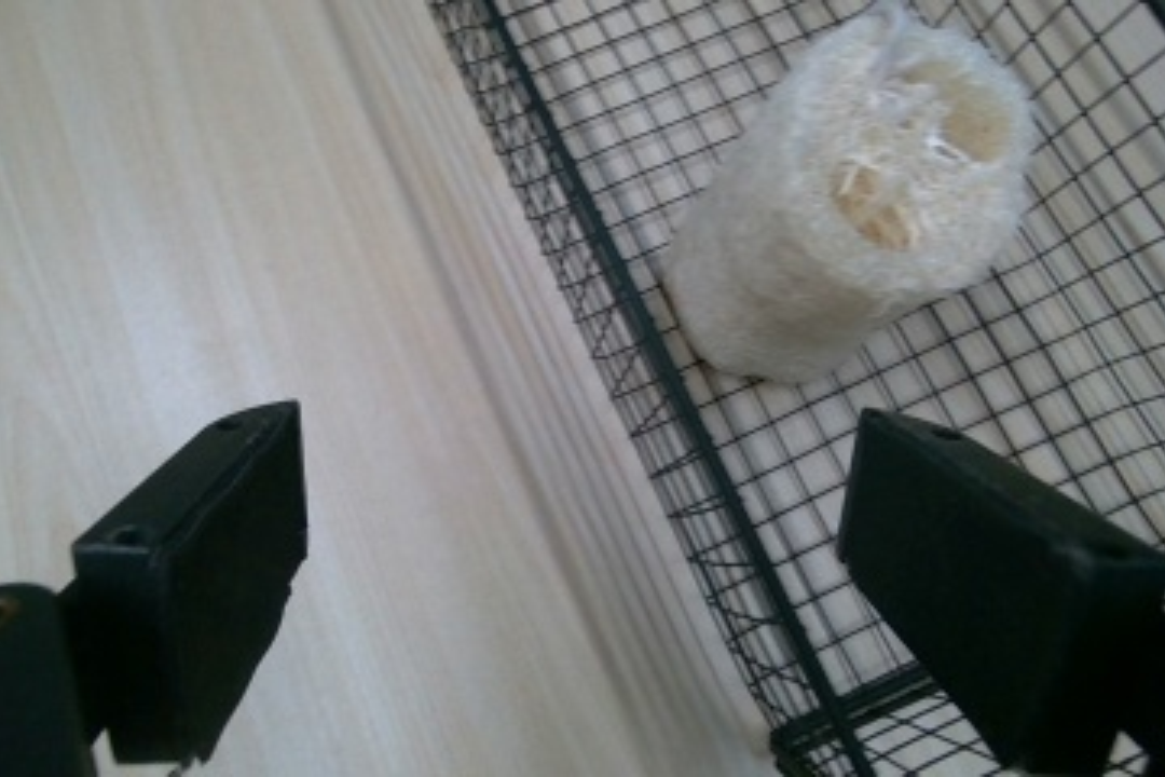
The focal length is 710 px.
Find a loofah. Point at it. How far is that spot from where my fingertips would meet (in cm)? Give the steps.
Where the fingertips would meet: pixel (559, 429), depth ~ 11.2 cm
Loofah: pixel (855, 218), depth ~ 15.0 cm
Ahead = object depth - fingertip depth = 15.0 - 11.2 = 3.8 cm
Right of the fingertips ~ 6.7 cm
Down from the fingertips ~ -4.3 cm
Distance = sqrt(ahead**2 + right**2 + down**2) = sqrt(3.8**2 + 6.7**2 + (-4.3)**2) = 8.8 cm
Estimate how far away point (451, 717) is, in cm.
20.2
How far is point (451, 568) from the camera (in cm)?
21.2
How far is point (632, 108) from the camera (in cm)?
24.5
